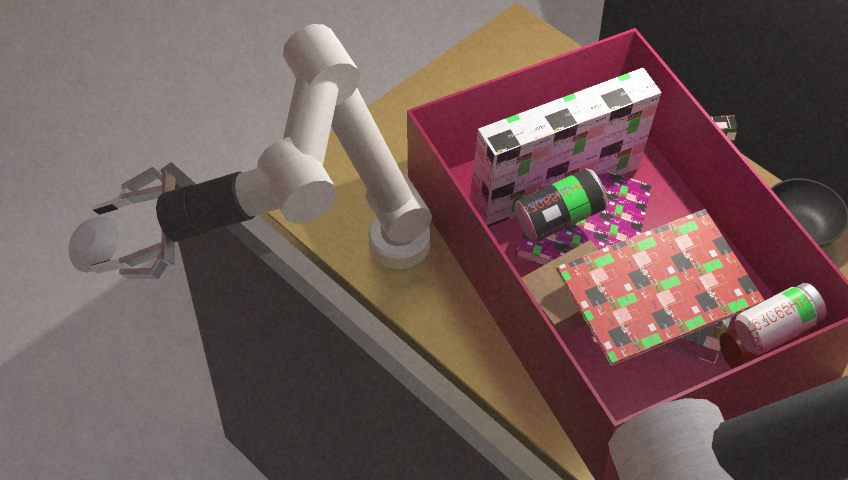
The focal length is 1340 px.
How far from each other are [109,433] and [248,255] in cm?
86.6

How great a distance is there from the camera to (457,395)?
2647 mm

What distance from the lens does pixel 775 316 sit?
71.15 inches

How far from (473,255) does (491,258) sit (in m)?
0.07

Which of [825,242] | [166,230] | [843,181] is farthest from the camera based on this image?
[843,181]

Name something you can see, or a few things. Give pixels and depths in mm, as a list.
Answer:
- book (658, 286): 1860 mm

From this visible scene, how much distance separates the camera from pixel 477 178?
6.644 feet

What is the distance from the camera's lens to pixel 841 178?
2460 mm

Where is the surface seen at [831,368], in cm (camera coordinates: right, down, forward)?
(57.1, 18.0, 187.8)

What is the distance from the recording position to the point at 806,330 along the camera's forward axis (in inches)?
72.14

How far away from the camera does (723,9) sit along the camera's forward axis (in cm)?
243.4

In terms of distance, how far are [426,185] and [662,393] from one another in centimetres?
47.5

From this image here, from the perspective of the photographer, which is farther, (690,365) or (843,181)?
(843,181)

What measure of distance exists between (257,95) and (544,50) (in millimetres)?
1014

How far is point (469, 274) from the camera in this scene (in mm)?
2014

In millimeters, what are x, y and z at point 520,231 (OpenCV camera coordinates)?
(150, -13, 2079)

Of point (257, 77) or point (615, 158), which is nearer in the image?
point (615, 158)

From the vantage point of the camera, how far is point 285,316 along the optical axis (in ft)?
6.32
